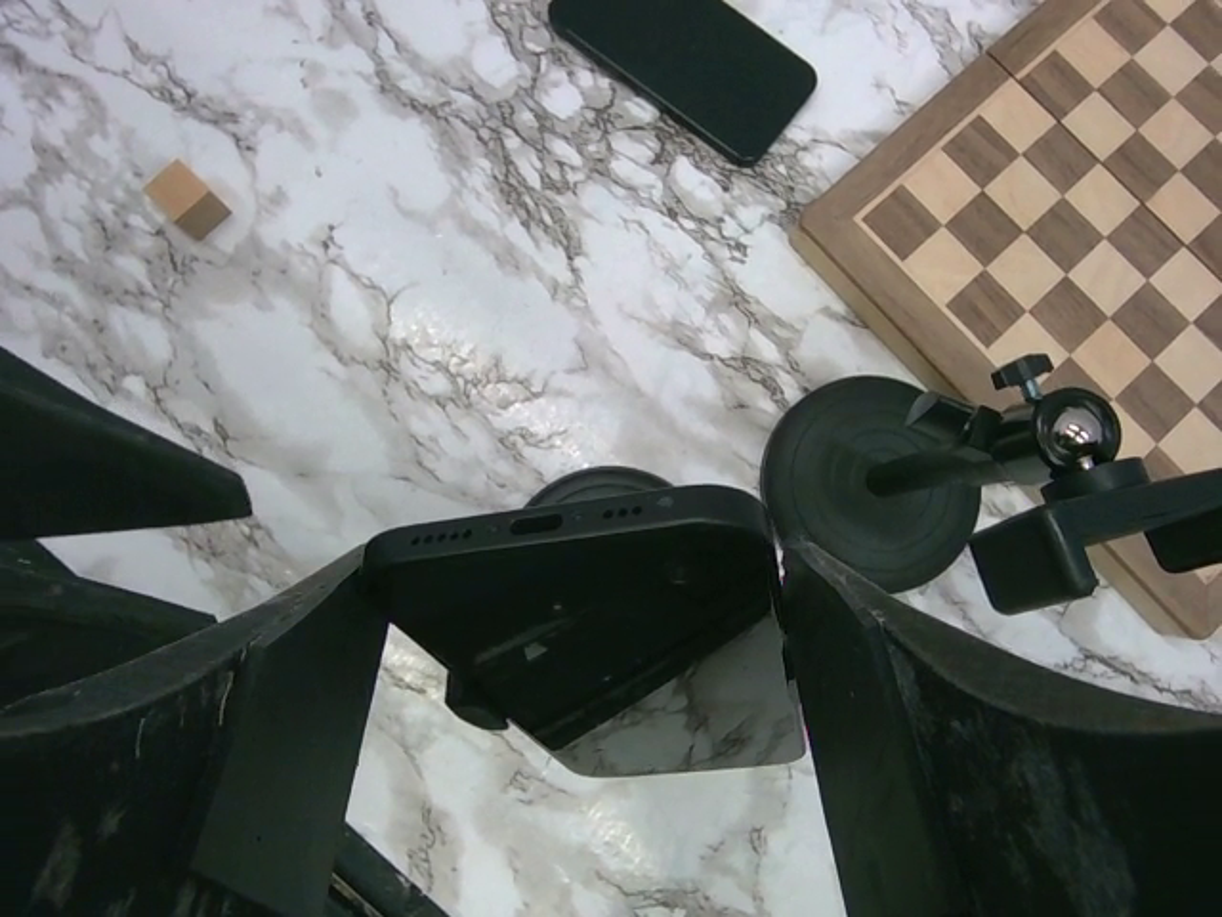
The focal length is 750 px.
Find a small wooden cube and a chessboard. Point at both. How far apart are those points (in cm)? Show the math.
Small wooden cube: pixel (197, 211), depth ≈ 38.4 cm
Chessboard: pixel (1037, 214), depth ≈ 38.6 cm
Gap across the image ≈ 43.6 cm
Depth gap = 38.6 - 38.4 = 0.2 cm
Straight-line distance = √(gap across the image² + depth gap²) = √(43.6² + 0.2²) = 43.6 cm
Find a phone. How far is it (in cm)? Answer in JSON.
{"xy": [697, 58], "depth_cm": 41.3}
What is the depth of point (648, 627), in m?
0.138
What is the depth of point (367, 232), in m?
0.403
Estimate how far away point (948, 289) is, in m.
0.381
